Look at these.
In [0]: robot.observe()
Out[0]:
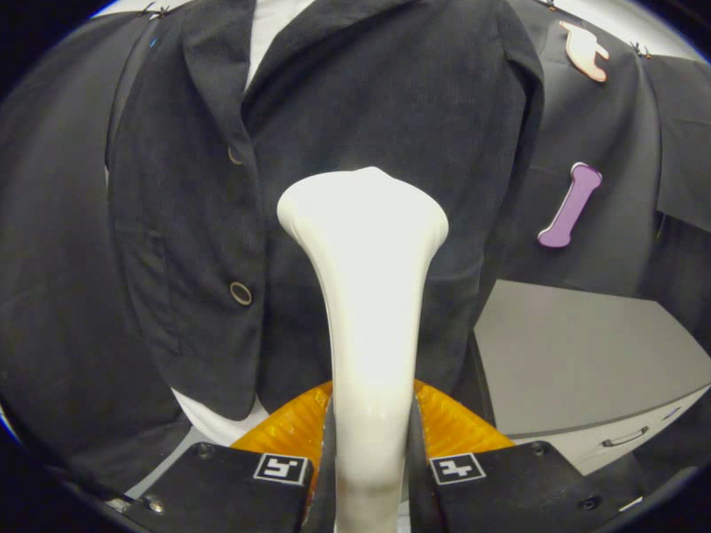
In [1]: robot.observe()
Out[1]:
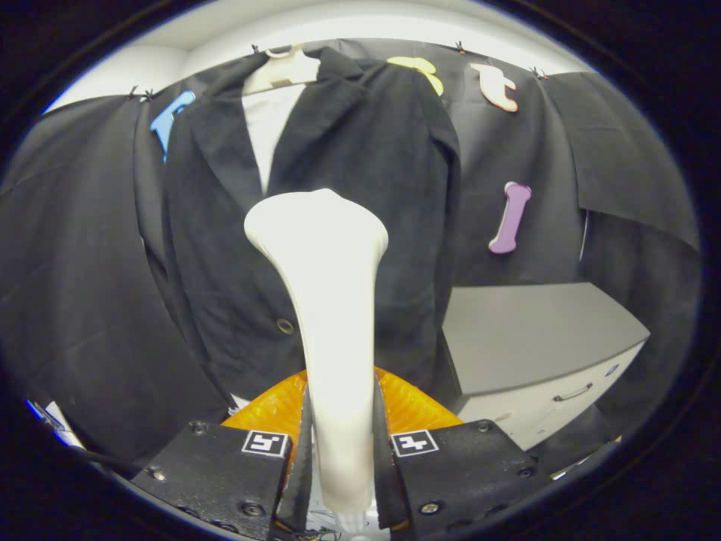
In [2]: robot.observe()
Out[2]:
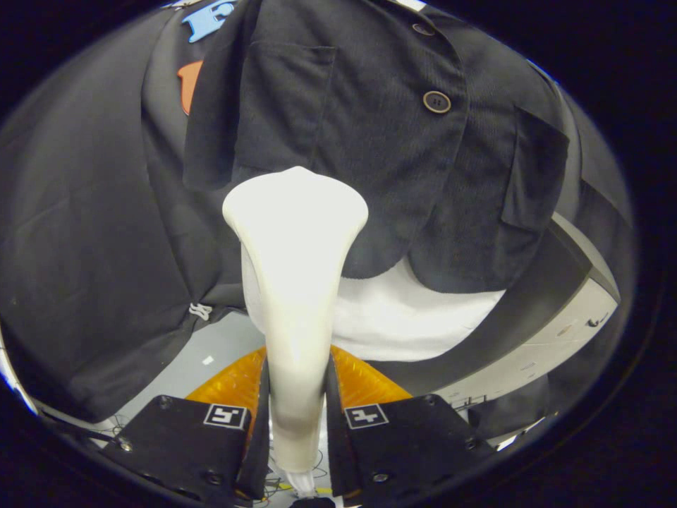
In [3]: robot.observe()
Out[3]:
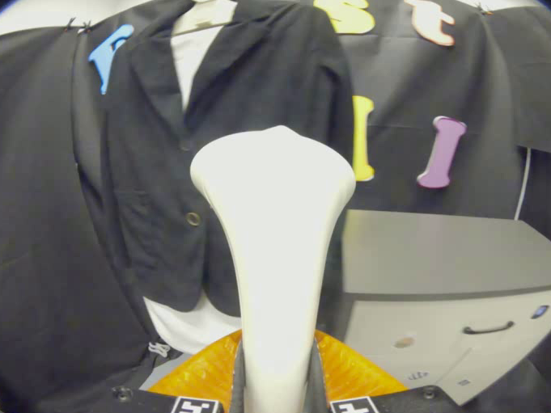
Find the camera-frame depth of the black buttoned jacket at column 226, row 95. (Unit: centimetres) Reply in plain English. Its depth is about 26.8 centimeters.
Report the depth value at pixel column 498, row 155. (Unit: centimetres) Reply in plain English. It's roughly 63.9 centimeters from the lens.
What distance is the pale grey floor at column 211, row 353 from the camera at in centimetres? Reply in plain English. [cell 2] Roughly 81.1 centimeters from the viewpoint.
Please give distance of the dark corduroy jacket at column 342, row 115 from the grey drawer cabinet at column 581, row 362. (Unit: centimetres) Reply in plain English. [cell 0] It's about 39.9 centimeters.
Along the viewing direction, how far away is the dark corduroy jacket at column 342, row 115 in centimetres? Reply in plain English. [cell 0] The camera is 18.1 centimeters from the dark corduroy jacket at column 342, row 115.
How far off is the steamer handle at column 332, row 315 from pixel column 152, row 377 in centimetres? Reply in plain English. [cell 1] Somewhere around 106.3 centimeters.
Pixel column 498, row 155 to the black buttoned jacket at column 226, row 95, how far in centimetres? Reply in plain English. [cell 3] Somewhere around 87.8 centimeters.
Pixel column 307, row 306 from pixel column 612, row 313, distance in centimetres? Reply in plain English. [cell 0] roughly 52.8 centimeters
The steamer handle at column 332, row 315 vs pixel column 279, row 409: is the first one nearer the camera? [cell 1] No.
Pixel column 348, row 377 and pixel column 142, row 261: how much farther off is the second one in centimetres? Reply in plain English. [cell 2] Roughly 51.7 centimeters farther from the camera.
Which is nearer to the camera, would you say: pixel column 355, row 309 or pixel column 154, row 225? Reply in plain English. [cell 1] Should be pixel column 355, row 309.
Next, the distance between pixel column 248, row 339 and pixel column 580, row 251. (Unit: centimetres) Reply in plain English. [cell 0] I'd say 92.4 centimeters.
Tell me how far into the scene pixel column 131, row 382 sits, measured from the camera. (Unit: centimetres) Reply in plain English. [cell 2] Around 49.9 centimeters.
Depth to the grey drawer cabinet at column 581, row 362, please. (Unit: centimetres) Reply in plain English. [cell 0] Approximately 26.1 centimeters.
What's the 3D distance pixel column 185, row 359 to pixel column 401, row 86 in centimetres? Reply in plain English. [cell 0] Around 37.0 centimeters, point to point.
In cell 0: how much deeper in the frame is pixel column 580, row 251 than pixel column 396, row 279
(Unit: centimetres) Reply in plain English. The gap is 57.4 centimeters.
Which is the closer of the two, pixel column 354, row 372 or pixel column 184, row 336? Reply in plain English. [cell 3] Pixel column 354, row 372, by the look of it.
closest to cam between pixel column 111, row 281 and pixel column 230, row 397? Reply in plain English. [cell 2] Looks like pixel column 230, row 397.
